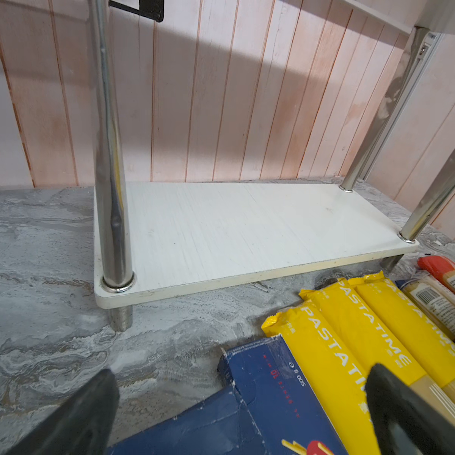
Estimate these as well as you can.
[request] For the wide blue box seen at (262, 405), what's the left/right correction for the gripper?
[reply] 1.7 cm right.
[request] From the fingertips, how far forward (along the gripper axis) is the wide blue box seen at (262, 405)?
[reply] 6.6 cm.
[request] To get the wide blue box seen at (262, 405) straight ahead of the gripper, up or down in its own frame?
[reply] Down.
